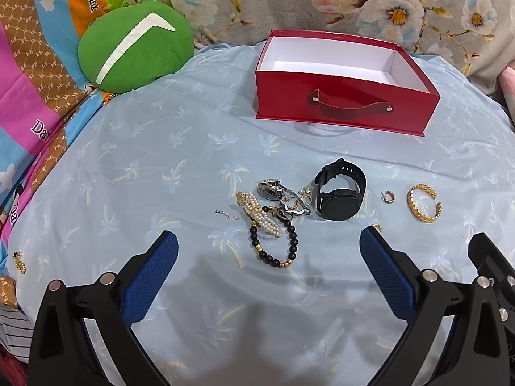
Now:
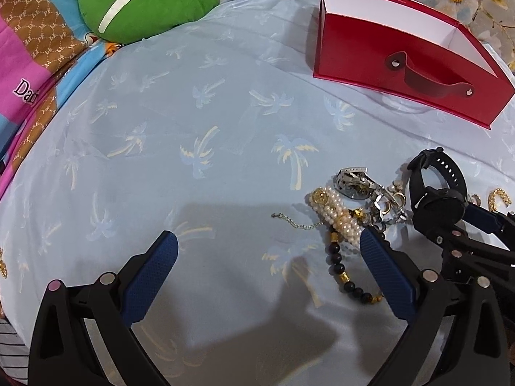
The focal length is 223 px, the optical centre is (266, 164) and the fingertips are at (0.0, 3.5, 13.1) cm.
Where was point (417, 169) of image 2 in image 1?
[321, 178]
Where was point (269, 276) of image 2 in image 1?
[211, 248]
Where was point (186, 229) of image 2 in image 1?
[164, 222]
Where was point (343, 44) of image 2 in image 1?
[273, 91]
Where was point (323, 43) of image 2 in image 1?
[258, 93]
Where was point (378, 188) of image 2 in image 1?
[289, 192]
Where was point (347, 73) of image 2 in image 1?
[282, 112]
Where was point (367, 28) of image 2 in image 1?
[288, 76]
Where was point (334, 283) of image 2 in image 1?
[253, 253]
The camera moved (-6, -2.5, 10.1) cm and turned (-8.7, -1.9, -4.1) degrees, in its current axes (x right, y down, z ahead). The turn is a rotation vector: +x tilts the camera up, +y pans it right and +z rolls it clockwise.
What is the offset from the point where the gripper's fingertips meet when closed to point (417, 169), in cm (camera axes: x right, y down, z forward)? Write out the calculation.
Match in image 1: (321, 178)
Lens distortion: too large to triangulate
Depth ≈ 16.7 cm
Right of the camera ≈ 13.5 cm
Down from the camera ≈ 0.4 cm
From the fingertips = (right, down, depth) − fingertips = (13.5, 0.4, 16.7) − (0.0, 3.5, 13.1) = (13.5, -3.1, 3.6) cm
If I closed now, would that point be between the fingertips? no
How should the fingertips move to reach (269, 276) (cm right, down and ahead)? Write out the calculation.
Match in image 1: (211, 248)
Lens distortion: large, but it has little effect on this depth
Without the rotation = (211, 248) rotated by (8.7, 1.9, 4.1) degrees = (217, 207)
Shift in y = 207 − 276 = -69 px
Pixels from centre = 207 − 164 = 43 px
Depth = (focal length × move down − pixels from centre × move ahead) ÷ shift = (223 × (-2.5) − 43 × 10.1) ÷ (-69) = (-557.5 − 434.3) ÷ (-69) = -991.8 ÷ (-69) = 14.4 cm
Right of the camera ≈ 0.2 cm
Down from the camera ≈ 7.9 cm
From the fingertips = (right, down, depth) − fingertips = (0.2, 7.9, 14.4) − (0.0, 3.5, 13.1) = (0.2, 4.4, 1.3) cm
If I closed now, would that point be between the fingertips? no
